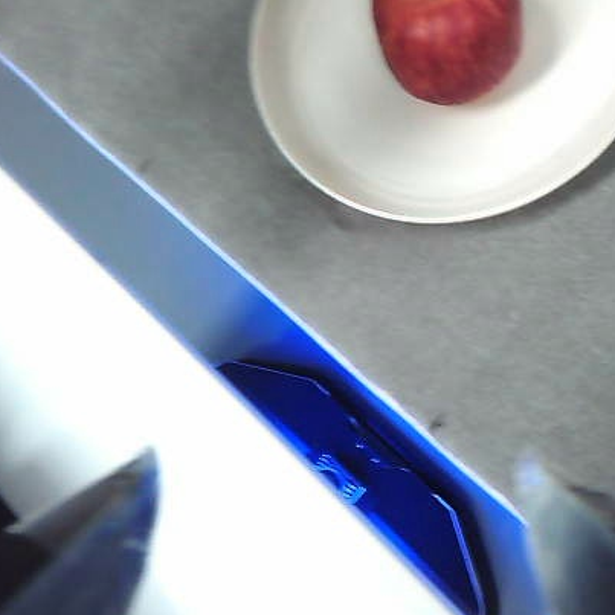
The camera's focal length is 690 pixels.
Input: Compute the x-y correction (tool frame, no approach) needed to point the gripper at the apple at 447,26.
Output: 4.6 cm to the right, 9.0 cm up
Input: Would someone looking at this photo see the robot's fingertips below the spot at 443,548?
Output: no
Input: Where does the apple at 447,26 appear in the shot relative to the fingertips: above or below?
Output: above
